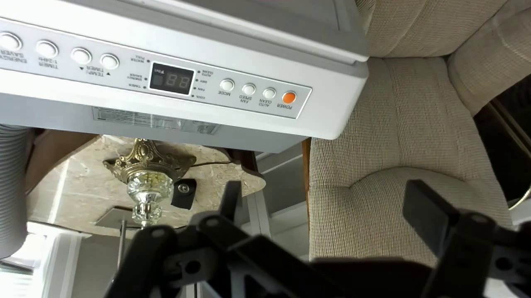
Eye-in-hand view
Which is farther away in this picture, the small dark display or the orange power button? The orange power button
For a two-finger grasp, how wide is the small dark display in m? 0.026 m
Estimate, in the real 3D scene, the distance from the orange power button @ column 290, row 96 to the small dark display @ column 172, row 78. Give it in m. 0.135 m
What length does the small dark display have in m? 0.039 m
